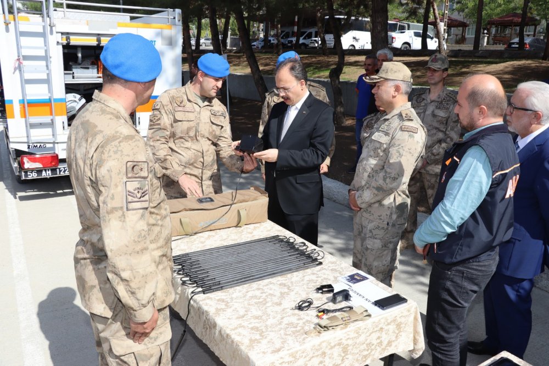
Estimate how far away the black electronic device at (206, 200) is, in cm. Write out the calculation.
Edge pixels: (196, 201), (213, 199)
True size ~ 11.8 cm
Size in pixels = sqrt((213 - 196)**2 + (201 - 199)**2) = 17 px
Focal length ~ 470 px
Depth = focal length * true size / size in pixels = 470 * 11.8 / 17 = 326.2 cm
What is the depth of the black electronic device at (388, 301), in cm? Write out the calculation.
Edge pixels: (376, 306), (404, 297)
True size ~ 13.9 cm
Size in pixels = sqrt((404 - 376)**2 + (306 - 297)**2) = 29 px
Depth = focal length * true size / size in pixels = 470 * 13.9 / 29 = 225.3 cm
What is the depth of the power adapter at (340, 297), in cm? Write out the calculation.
Edge pixels: (331, 299), (350, 295)
True size ~ 9.4 cm
Size in pixels = sqrt((350 - 331)**2 + (299 - 295)**2) = 19 px
Depth = focal length * true size / size in pixels = 470 * 9.4 / 19 = 232.5 cm
